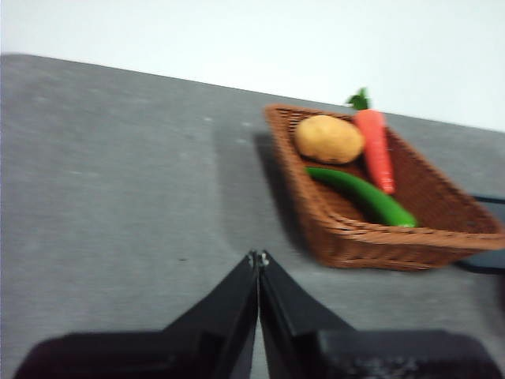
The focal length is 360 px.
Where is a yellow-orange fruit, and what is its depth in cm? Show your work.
Position in the image: (329, 138)
Opposite edges: (293, 139), (363, 139)
Size in the image = 363 - 293 = 70 px
True size ≈ 9.0 cm
Distance = focal length × true size / size in the image = 360 × 9.0 / 70 = 46.3 cm
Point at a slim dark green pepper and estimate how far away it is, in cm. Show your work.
Position in the image: (363, 198)
Opposite edges: (355, 204), (371, 183)
Size in the image = √((371 - 355)² + (204 - 183)²) = 26 px
True size ≈ 3.0 cm
Distance = focal length × true size / size in the image = 360 × 3.0 / 26 = 41.5 cm
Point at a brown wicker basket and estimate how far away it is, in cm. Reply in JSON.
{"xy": [442, 238], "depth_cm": 29.2}
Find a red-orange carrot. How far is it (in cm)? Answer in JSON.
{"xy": [375, 145], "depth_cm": 47.2}
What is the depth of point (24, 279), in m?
0.25
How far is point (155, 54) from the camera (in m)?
0.69
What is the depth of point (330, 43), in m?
0.73
